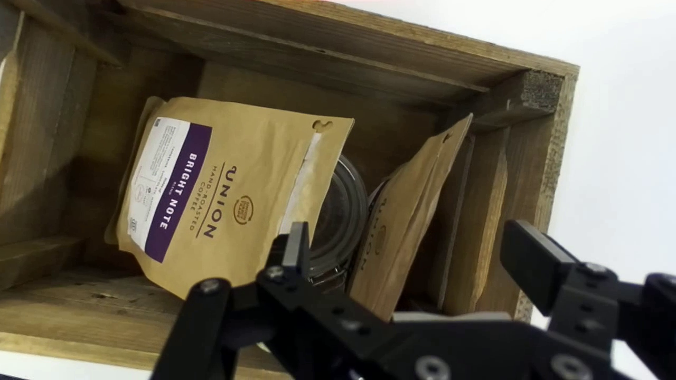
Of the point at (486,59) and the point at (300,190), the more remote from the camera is the point at (486,59).
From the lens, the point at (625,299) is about 0.108 metres away.
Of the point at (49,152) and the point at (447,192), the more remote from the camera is the point at (447,192).
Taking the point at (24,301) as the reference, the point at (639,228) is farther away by 0.161 metres.
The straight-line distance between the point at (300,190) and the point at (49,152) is 0.223 metres.
